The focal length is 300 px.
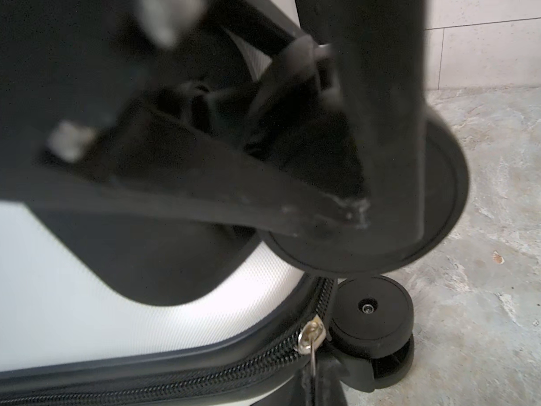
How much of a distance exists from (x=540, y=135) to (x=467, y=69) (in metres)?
0.18

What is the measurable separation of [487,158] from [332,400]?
1.113 feet

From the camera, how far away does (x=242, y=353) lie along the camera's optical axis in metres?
0.14

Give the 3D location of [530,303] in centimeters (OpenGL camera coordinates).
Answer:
(19.2, -7.0, -19.1)

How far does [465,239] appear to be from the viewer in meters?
0.24

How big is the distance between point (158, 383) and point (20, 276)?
0.07m

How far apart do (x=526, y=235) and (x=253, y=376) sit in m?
0.25

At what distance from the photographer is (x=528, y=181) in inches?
10.40

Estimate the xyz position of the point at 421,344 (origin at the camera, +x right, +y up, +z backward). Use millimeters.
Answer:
(109, -95, -199)

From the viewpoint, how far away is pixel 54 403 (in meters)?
0.14

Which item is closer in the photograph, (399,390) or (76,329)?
(76,329)

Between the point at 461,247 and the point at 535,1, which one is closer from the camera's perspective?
the point at 461,247

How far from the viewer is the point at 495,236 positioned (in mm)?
237

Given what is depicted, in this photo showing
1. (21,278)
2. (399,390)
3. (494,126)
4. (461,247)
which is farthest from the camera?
(494,126)

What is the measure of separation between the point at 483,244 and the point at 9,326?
30.5cm

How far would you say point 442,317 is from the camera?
0.677 feet

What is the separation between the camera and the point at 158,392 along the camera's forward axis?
0.14 metres

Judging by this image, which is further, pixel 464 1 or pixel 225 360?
pixel 464 1

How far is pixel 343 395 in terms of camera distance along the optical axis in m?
0.07

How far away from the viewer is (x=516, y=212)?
9.69 inches

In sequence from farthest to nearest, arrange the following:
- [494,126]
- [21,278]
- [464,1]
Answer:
[464,1] → [494,126] → [21,278]

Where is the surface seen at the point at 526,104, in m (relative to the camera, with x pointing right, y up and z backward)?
(0.340, 0.123, -0.348)
